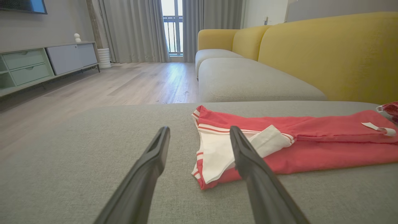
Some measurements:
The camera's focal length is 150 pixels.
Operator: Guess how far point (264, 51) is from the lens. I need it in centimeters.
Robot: ~142.9 centimeters
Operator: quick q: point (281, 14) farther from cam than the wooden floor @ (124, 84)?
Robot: Nope
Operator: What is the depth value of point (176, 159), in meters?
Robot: ~0.240 meters
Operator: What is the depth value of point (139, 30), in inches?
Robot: ~130.0 inches
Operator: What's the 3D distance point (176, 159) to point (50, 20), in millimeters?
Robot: ~3024 millimeters
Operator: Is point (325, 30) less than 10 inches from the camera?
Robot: Nope
